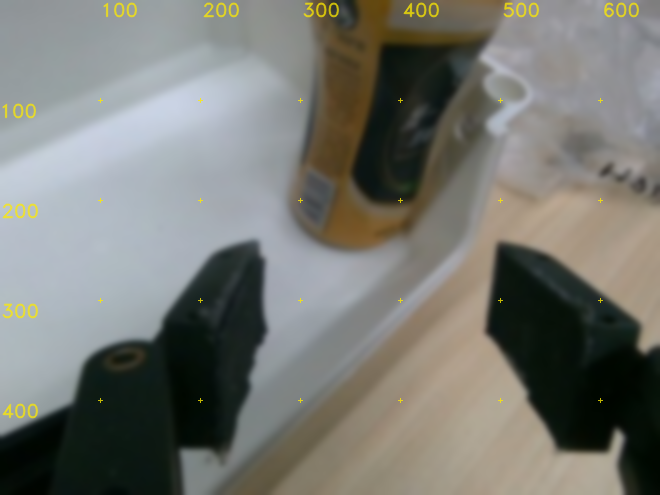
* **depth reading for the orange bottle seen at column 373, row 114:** 14 centimeters.
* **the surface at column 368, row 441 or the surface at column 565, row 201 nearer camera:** The surface at column 368, row 441.
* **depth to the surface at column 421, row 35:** 12 centimeters.
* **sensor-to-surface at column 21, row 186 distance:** 21 centimeters.
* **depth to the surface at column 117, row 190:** 21 centimeters.
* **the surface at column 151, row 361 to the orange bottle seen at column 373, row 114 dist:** 10 centimeters.
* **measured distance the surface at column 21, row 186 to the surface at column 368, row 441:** 19 centimeters.
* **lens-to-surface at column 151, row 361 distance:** 7 centimeters.
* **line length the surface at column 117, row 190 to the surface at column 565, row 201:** 24 centimeters.
